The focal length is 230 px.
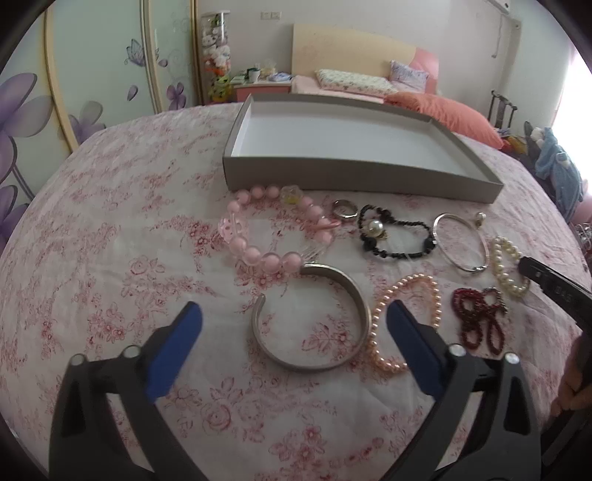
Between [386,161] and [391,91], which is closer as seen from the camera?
[386,161]

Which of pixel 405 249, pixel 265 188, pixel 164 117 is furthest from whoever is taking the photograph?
pixel 164 117

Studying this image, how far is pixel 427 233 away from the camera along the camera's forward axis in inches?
6.84

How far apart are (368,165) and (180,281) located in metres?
0.167

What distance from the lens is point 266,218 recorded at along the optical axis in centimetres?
17.3

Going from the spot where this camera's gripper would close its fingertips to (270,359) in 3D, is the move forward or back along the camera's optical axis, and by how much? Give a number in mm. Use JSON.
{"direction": "back", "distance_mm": 23}

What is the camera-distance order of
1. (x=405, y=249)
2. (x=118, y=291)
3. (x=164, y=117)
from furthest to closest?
1. (x=164, y=117)
2. (x=405, y=249)
3. (x=118, y=291)

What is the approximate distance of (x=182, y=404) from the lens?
0.287 ft

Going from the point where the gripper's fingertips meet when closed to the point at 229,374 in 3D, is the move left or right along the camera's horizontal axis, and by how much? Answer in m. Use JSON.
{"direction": "left", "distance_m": 0.034}

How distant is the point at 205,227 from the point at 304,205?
0.078 m

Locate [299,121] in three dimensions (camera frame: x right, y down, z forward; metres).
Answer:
(0.006, -0.171, 0.293)

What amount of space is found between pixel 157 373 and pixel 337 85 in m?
1.855

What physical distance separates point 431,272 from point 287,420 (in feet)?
0.461

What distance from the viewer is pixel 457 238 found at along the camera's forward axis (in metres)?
0.172

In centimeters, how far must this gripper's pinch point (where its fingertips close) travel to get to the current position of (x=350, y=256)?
5.2

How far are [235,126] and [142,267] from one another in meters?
0.166

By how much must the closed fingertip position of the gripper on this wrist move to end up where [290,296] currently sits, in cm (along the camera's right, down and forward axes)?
(-0.2, -0.1, 0.4)

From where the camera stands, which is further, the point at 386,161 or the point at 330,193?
the point at 386,161

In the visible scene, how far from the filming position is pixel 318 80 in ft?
5.276

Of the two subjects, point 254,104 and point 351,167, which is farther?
point 254,104

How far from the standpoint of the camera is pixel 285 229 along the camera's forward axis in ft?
0.548

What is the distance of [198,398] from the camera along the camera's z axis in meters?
0.091

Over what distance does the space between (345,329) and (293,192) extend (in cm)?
11.5

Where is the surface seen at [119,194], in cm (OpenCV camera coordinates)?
(-19.0, -5.0, 18.8)

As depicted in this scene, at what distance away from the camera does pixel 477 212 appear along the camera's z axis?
188 millimetres

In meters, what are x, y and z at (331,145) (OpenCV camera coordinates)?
(0.043, -0.114, 0.253)

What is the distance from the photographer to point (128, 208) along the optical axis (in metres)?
0.175
